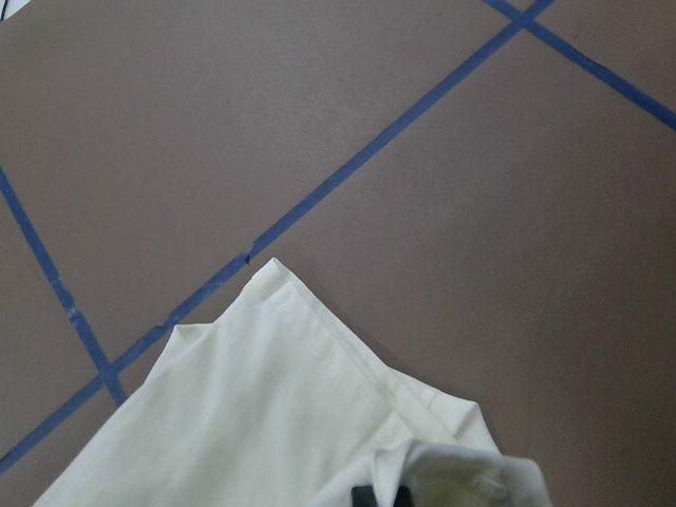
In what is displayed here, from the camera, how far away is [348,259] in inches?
12.93

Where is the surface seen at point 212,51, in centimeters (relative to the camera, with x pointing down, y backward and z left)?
(-17.4, -42.2, 10.9)

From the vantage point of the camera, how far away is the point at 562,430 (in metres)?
0.267

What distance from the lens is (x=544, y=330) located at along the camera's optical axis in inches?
11.25

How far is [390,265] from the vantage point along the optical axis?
32.0 cm

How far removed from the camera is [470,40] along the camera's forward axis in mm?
365

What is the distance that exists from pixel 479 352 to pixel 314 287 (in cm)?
11.2

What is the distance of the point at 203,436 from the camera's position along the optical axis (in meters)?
0.306

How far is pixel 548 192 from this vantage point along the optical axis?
12.28 inches

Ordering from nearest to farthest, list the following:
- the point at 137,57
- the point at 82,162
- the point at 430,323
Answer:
the point at 430,323, the point at 82,162, the point at 137,57

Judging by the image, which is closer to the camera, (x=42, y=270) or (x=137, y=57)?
(x=42, y=270)

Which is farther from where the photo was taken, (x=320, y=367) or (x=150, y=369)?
(x=150, y=369)

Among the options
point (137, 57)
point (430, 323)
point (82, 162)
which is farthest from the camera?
point (137, 57)

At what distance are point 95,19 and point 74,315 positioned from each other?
11.68 inches

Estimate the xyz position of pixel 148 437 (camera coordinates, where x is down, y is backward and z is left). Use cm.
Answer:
(11.8, -31.1, 12.2)

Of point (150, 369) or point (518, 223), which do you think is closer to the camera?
point (518, 223)

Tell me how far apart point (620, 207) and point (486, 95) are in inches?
4.63

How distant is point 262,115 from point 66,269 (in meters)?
0.195

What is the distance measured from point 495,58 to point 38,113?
1.313 ft

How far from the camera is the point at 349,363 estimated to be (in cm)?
30.1

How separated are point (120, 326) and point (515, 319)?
269mm

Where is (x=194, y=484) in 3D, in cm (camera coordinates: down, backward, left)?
(14.1, -29.7, 8.8)

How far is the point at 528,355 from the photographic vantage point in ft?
0.929
